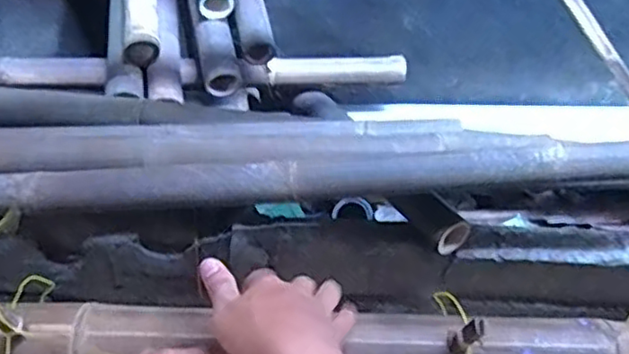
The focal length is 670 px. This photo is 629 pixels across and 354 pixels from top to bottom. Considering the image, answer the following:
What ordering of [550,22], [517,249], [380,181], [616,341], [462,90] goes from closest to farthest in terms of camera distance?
[616,341], [380,181], [517,249], [550,22], [462,90]

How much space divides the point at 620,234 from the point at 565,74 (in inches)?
19.10

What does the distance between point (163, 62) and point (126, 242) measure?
0.38 meters

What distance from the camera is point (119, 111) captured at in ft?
4.37

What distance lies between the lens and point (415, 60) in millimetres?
1640

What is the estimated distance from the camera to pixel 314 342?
0.46m

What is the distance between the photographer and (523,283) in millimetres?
1460

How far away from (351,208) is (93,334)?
52.39 inches

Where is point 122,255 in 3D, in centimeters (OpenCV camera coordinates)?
(-40.3, 16.5, 141.2)

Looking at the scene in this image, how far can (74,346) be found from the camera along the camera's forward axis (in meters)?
0.56

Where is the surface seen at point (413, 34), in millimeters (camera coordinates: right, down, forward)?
(232, -333, 1573)

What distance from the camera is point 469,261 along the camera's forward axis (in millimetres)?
1342

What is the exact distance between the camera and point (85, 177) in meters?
1.16

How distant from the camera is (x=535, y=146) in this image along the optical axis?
45.72 inches

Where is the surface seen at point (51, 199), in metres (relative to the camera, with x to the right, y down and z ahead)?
(-0.447, 0.039, 1.145)

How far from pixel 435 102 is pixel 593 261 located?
1.956ft

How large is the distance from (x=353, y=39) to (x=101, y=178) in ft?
2.33

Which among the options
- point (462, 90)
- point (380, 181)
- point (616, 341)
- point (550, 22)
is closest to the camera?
point (616, 341)

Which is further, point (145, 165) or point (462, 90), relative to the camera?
point (462, 90)

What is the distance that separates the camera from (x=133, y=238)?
139.9 cm

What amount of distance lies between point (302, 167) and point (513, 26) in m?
0.71

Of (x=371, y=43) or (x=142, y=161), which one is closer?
(x=142, y=161)

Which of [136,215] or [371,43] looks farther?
[371,43]
